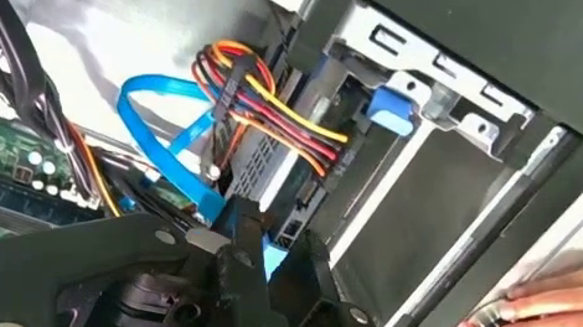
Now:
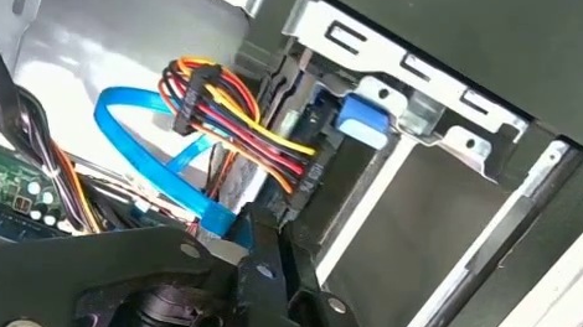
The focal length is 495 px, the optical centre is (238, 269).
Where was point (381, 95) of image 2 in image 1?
[409, 88]
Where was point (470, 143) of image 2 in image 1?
[482, 127]
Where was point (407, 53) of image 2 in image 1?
[439, 54]
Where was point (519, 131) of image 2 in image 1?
[526, 119]
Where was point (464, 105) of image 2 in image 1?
[483, 98]
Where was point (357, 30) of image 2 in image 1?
[398, 33]
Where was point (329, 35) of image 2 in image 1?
[373, 38]
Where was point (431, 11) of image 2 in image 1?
[464, 18]
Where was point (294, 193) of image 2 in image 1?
[327, 176]
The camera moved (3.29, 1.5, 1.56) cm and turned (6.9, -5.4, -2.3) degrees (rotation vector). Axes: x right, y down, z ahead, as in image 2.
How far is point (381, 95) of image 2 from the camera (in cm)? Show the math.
Same point in image 1: (409, 88)
Lens distortion: small
With the camera's turn undone = (409, 88) rotated by (-6.9, 5.4, 2.3) degrees = (462, 155)
Parallax in x = 462 − 381 = 81 px
Pixels from centre = 462 − 238 = 224 px
Depth = (focal length × move right − pixels from centre × move ahead) ÷ parallax = (495 × 3.29 − 224 × 1.56) ÷ 81 = (1628.55 − 349.44) ÷ 81 = 1279.11 ÷ 81 = 15.8 cm
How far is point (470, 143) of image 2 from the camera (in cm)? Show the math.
Same point in image 1: (482, 127)
Lens distortion: small
With the camera's turn undone = (482, 127) rotated by (-6.9, 5.4, 2.3) degrees = (540, 195)
Parallax in x = 540 − 470 = 70 px
Pixels from centre = 540 − 238 = 302 px
Depth = (focal length × move right − pixels from centre × move ahead) ÷ parallax = (495 × 3.29 − 302 × 1.56) ÷ 70 = (1628.55 − 471.12) ÷ 70 = 1157.43 ÷ 70 = 16.5 cm
